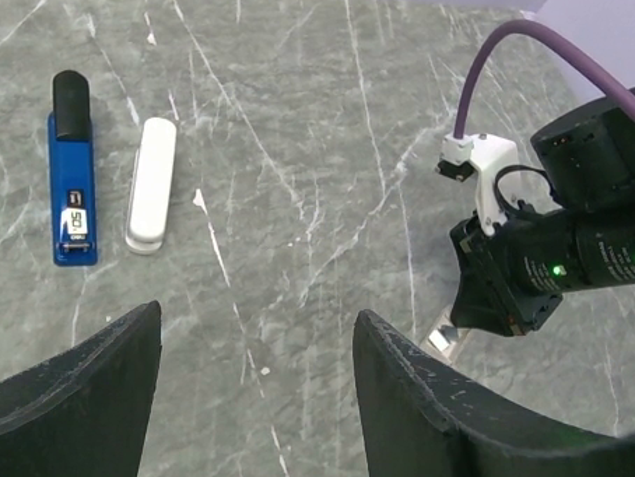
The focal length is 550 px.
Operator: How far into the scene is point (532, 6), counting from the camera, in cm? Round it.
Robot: 89 centimeters
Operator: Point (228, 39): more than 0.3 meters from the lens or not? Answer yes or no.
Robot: Yes
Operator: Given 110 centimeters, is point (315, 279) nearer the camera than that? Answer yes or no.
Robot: Yes
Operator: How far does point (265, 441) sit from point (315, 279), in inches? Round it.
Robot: 6 inches
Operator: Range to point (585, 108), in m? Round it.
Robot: 0.35 meters
